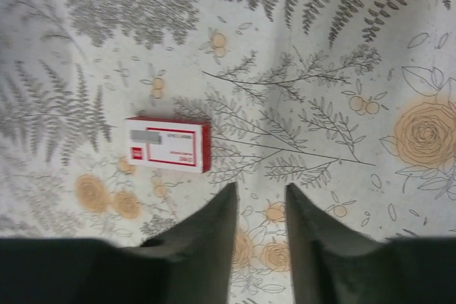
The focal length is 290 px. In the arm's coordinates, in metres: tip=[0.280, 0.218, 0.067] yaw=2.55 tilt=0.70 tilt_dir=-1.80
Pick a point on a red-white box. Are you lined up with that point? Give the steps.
Red-white box: pixel (168, 143)
Where the gripper would land, going straight down: (288, 158)
Gap right in the image ≈ -0.090 m
Gap up in the image ≈ 0.010 m
Image right, in the arm's axes = (cos(yaw), sin(yaw)) = (cos(2.55), sin(2.55)) = (-0.830, 0.558)
Image up, in the arm's axes = (-sin(yaw), cos(yaw)) = (-0.558, -0.830)
Move = gap right × image right + gap up × image up = -0.090 × (-0.830, 0.558) + 0.010 × (-0.558, -0.830) = (0.069, -0.059) m
New position = tip + move = (0.280, 0.218) + (0.069, -0.059) = (0.349, 0.159) m
Distance to move = √(0.069² + (-0.059)²) = 0.091 m
Lined up (within 0.02 m)? 0.091 ≥ 0.02, so no
